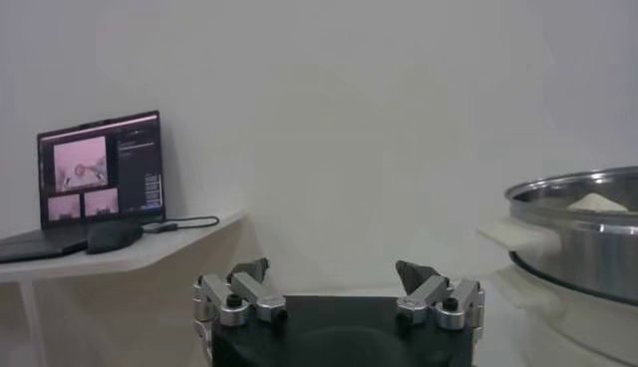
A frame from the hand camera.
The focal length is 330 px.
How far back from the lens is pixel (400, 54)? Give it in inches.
Roughly 27.8 inches
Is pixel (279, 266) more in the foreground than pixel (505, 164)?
No
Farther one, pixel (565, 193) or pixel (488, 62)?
Pixel (488, 62)
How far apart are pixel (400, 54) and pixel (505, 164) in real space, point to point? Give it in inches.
Roughly 12.6 inches
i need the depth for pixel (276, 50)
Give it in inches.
Roughly 29.9 inches
